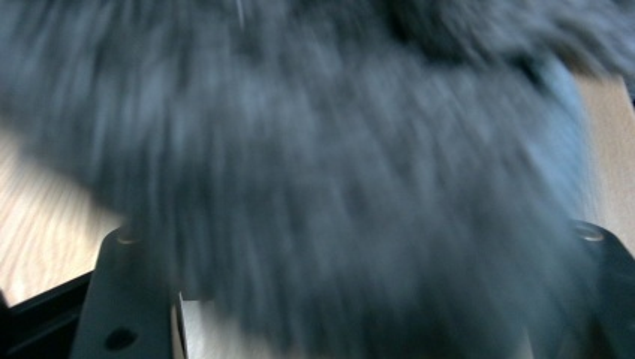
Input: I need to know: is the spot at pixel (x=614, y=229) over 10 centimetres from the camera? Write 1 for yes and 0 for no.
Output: 1
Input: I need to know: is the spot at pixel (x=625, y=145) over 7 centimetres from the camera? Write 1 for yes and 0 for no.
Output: 1
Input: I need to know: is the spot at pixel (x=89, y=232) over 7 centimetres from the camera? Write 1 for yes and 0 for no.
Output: 1
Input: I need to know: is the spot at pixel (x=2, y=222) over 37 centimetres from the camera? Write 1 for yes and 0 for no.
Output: 0
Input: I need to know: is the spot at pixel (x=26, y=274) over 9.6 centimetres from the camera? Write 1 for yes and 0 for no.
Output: 1
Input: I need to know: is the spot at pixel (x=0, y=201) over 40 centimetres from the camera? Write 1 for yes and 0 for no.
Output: 0
